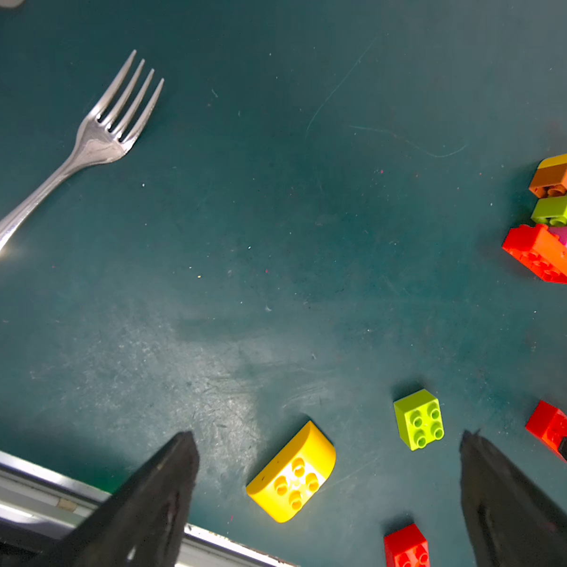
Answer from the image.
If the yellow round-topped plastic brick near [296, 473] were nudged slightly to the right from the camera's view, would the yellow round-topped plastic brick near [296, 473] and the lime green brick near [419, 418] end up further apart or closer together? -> closer together
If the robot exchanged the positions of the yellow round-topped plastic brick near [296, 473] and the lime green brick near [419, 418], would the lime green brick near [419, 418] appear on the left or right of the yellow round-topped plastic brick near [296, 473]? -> left
